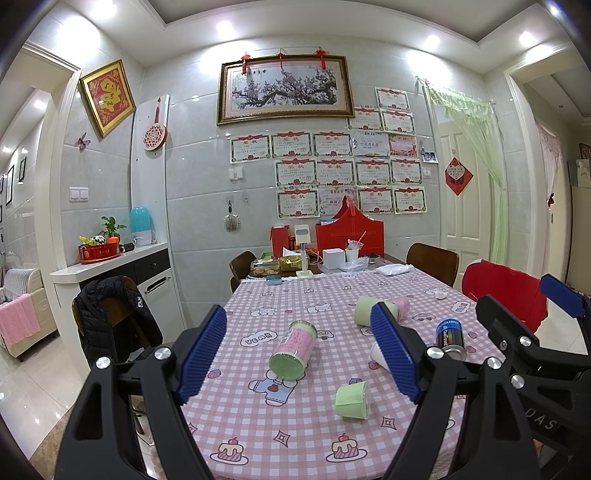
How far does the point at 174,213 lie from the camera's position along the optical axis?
148.6 centimetres

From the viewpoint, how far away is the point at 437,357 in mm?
68

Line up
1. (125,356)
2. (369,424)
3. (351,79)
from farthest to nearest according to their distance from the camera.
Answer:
(351,79)
(125,356)
(369,424)

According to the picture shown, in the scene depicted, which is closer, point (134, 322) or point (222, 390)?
point (222, 390)

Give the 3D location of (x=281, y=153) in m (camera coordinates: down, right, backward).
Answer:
(-0.634, -0.108, -1.446)

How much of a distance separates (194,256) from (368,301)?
1.365 meters

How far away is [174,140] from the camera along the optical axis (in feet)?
4.595

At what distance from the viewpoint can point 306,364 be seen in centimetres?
38.1

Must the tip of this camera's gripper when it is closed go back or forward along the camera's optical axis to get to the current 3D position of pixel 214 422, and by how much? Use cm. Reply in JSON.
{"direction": "forward", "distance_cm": 13.3}

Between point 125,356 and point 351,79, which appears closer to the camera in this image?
point 125,356

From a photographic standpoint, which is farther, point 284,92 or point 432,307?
point 284,92

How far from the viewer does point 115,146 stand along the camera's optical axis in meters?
1.173

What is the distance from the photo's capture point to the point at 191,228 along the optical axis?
4.950 feet

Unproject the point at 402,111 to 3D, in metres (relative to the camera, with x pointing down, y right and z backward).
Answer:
(-1.048, 0.815, -1.401)

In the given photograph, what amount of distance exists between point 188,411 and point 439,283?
900 millimetres

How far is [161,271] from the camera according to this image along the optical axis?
1.396 meters

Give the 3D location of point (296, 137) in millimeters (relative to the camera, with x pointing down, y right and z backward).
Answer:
(-749, -11, -1429)

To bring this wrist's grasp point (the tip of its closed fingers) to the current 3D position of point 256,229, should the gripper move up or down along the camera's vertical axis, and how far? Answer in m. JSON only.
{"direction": "up", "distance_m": 0.155}

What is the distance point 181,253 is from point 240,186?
661 mm

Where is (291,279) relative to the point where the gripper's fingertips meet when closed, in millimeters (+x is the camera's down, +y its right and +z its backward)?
(110, -26, -882)

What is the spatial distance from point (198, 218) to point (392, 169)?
4.710ft

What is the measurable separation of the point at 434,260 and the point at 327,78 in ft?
4.742

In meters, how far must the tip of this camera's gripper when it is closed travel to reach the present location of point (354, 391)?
0.238

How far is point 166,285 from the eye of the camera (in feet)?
4.689

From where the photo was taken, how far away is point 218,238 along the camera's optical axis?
1525mm

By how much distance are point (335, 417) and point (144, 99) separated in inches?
91.41

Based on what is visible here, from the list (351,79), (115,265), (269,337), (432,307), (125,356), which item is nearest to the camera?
(269,337)
